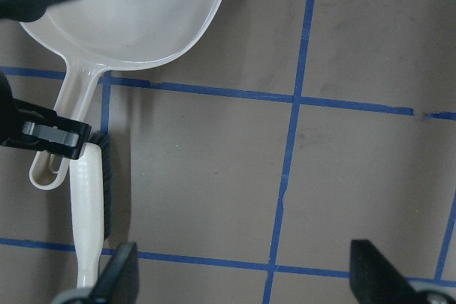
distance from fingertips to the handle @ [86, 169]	299 millimeters
